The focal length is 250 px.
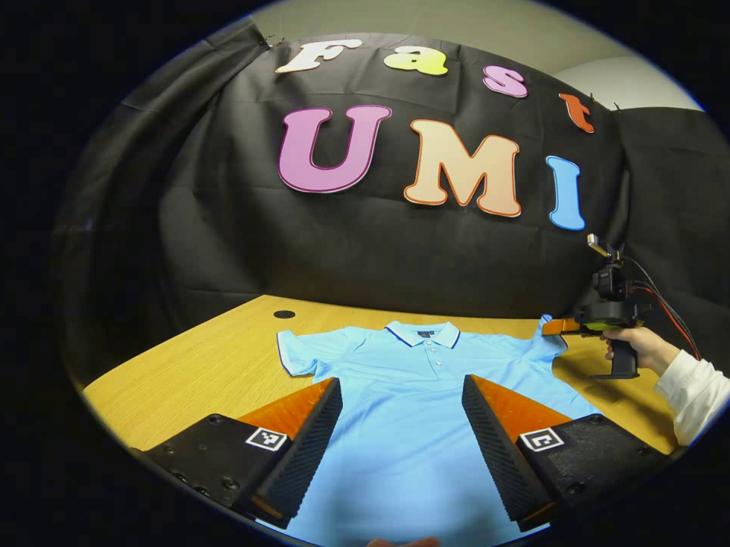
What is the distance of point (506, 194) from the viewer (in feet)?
1.844

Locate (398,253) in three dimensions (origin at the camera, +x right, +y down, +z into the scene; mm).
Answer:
(85, -60, 629)

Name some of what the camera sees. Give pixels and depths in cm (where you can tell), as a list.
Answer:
- shirt (406,409): 23.1 cm
- desk (207,365): 27.5 cm
- sleeve (546,352)

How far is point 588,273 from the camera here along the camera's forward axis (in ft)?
1.771

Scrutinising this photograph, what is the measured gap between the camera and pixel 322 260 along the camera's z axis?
661 millimetres

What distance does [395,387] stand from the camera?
28.4 cm

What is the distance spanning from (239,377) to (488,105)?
0.982 m

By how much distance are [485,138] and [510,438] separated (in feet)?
2.535

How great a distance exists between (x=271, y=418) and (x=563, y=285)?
2.689ft

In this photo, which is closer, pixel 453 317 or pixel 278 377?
pixel 278 377

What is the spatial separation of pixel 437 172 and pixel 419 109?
258 mm

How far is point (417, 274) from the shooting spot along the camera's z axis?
0.632m

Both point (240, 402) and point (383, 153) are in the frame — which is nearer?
point (240, 402)

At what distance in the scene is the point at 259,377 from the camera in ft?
0.912

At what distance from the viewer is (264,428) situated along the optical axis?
3.12 inches

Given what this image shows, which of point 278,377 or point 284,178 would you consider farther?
point 284,178

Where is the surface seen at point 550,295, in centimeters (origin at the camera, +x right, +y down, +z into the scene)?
(56.4, 7.5, 58.9)

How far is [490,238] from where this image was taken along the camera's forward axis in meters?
0.588
